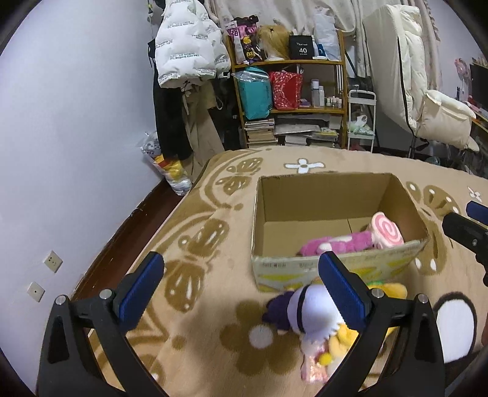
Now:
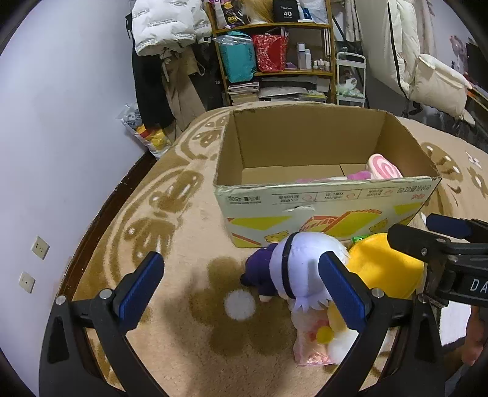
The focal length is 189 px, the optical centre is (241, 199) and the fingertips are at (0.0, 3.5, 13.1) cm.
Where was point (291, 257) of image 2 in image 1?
[304, 304]
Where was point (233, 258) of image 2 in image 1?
[257, 301]
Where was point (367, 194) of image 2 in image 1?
[364, 258]
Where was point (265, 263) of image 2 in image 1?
[283, 306]
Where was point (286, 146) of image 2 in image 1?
[303, 205]
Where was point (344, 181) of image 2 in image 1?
[348, 246]
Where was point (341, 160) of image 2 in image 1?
[349, 214]
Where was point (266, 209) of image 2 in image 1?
[288, 270]
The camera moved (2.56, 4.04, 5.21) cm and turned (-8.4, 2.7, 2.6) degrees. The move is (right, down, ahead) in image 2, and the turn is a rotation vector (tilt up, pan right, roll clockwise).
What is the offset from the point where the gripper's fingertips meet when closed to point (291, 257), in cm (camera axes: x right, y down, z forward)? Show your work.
Match in image 1: (304, 304)
Lens distortion: too large to triangulate
Depth by eye ≈ 14.6 cm
Right of the camera ≈ 4.1 cm
Down from the camera ≈ 4.7 cm
Offset = (right, down, depth) − fingertips = (4.1, 4.7, 14.6) − (0.0, 3.5, 13.1) = (4.1, 1.2, 1.5) cm
Would the fingertips close on that exact spot? maybe
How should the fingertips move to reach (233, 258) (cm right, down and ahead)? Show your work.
Match in image 1: (257, 301)
Lens distortion: too large to triangulate
Depth by eye ≈ 22.0 cm
Right of the camera ≈ -1.0 cm
Down from the camera ≈ 7.1 cm
Offset = (right, down, depth) − fingertips = (-1.0, 7.1, 22.0) − (0.0, 3.5, 13.1) = (-1.0, 3.6, 8.9) cm
Would the fingertips close on that exact spot? no
